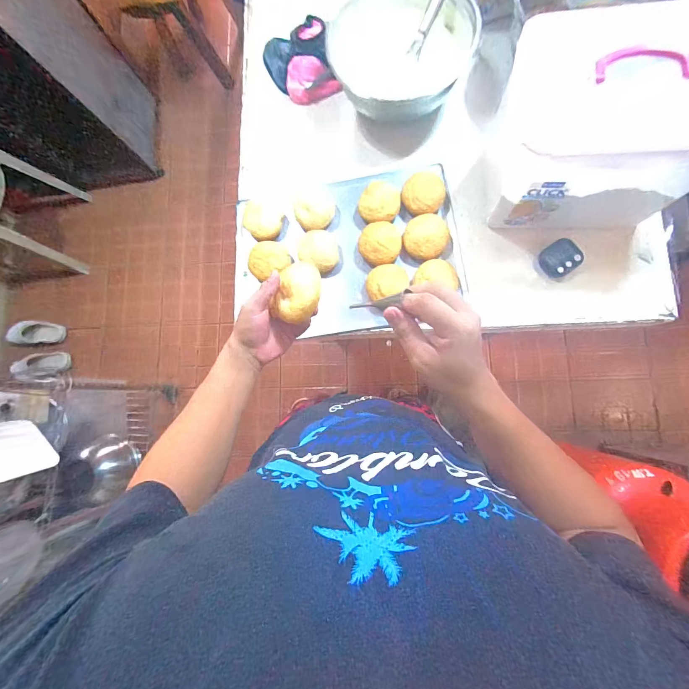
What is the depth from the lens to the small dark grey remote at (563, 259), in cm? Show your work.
Edge pixels: (541, 272), (577, 246)
True span across the view: about 8.4 cm
Span in pixels = sqrt((577 - 541)^2 + (272 - 246)^2) = 44 px
Focal length: about 330 px
Distance = focal length * true span / span in pixels = 330 * 8.4 / 44 = 63.0 cm
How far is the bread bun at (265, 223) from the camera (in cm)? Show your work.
Edge pixels: (242, 220), (284, 220)
True span across the view: about 8.8 cm
Span in pixels = 284 - 242 = 42 px
Distance = focal length * true span / span in pixels = 330 * 8.8 / 42 = 69.1 cm
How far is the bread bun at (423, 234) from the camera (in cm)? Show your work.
Edge pixels: (402, 237), (450, 237)
True span across the view: about 9.6 cm
Span in pixels = 450 - 402 = 48 px
Distance = focal length * true span / span in pixels = 330 * 9.6 / 48 = 66.0 cm
